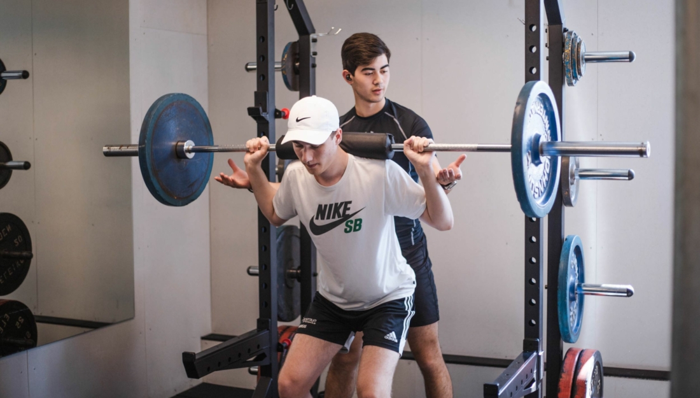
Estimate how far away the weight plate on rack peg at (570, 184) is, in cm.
285.2
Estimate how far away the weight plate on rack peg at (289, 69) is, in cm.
330.1
